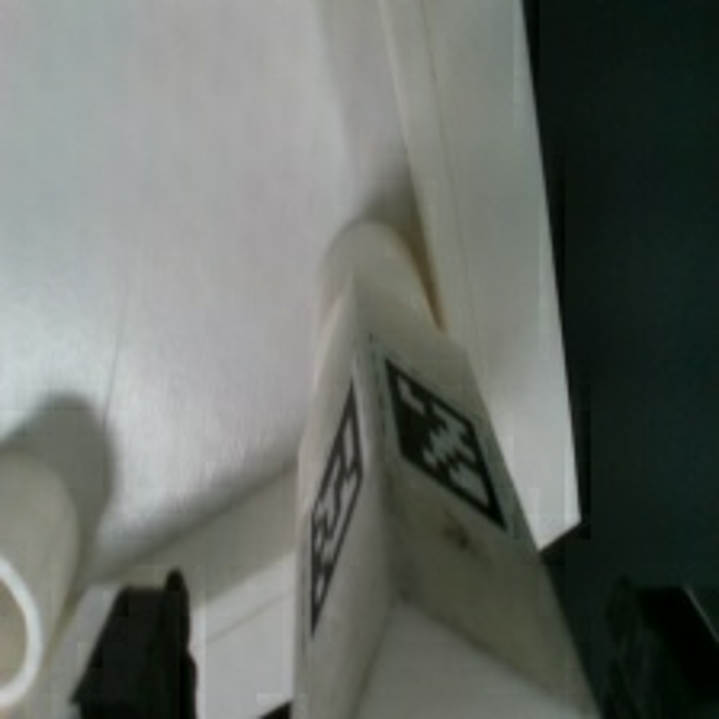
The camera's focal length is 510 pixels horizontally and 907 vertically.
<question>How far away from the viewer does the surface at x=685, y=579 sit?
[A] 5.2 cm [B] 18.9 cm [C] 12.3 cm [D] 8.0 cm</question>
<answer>B</answer>
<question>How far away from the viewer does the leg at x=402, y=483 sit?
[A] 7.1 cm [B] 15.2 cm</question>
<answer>A</answer>
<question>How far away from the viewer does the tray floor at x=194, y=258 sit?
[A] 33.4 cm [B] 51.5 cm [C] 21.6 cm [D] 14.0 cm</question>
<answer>D</answer>
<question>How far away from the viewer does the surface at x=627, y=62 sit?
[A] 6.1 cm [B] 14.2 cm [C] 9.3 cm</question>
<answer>B</answer>
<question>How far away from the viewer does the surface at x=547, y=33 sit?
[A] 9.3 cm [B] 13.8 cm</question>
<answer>B</answer>
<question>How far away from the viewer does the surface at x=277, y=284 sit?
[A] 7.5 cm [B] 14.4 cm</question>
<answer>B</answer>
